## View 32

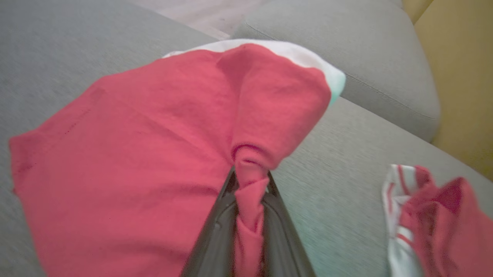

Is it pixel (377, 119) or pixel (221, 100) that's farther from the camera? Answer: Pixel (377, 119)
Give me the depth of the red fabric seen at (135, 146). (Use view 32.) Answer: About 0.116 m
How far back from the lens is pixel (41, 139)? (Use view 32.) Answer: About 0.122 m
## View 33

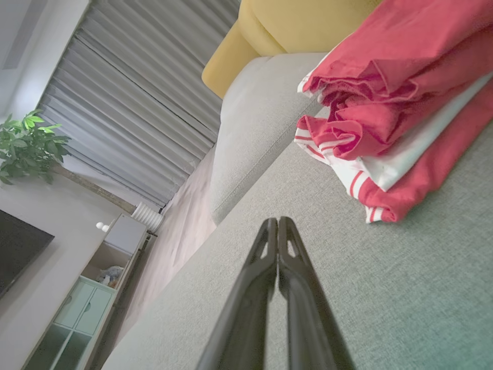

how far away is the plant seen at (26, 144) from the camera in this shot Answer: About 2.899 m
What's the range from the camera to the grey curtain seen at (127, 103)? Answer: About 3.607 m
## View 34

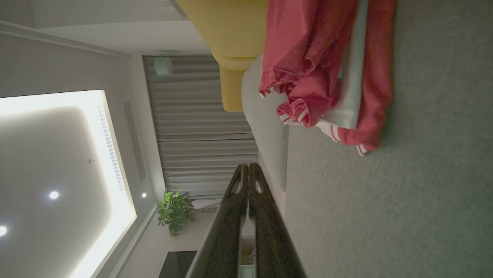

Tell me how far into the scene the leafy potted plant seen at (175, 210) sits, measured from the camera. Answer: About 3.422 m
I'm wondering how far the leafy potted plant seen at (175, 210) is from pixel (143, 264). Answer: About 0.935 m
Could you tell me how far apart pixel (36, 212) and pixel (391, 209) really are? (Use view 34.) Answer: About 2.307 m
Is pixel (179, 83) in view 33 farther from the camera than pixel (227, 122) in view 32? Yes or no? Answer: Yes
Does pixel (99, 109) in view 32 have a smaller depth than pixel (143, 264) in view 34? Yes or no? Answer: Yes
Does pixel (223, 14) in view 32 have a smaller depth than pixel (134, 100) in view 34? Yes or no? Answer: Yes
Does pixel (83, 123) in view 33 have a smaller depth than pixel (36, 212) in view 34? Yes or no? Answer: No
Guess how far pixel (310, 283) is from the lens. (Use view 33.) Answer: About 0.066 m
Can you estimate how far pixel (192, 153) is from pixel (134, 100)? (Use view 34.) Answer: About 1.442 m
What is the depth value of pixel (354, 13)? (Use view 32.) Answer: About 0.582 m
